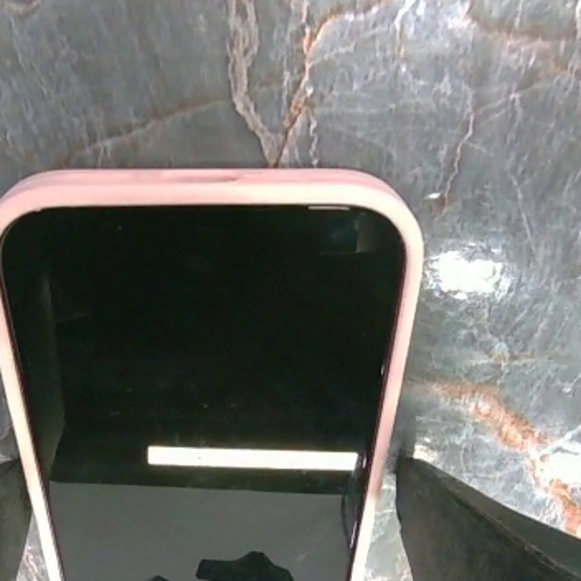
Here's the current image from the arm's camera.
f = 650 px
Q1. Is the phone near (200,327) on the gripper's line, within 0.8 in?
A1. No

